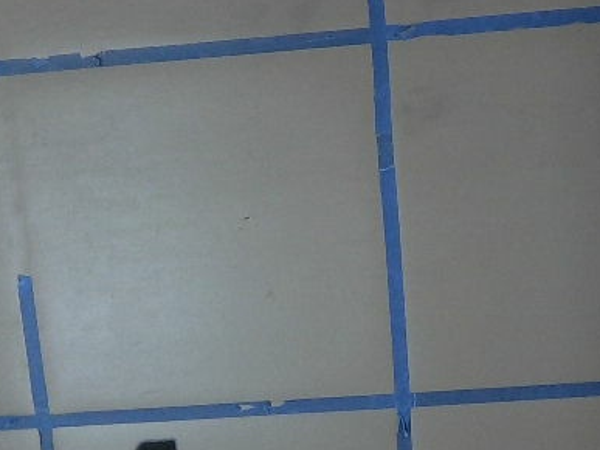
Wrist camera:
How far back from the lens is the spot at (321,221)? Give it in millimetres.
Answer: 472 mm
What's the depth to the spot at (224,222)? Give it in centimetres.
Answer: 48 cm
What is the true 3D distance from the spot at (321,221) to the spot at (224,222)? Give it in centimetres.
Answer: 6 cm
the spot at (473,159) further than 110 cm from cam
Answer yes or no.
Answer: No
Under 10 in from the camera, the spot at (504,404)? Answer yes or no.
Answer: No
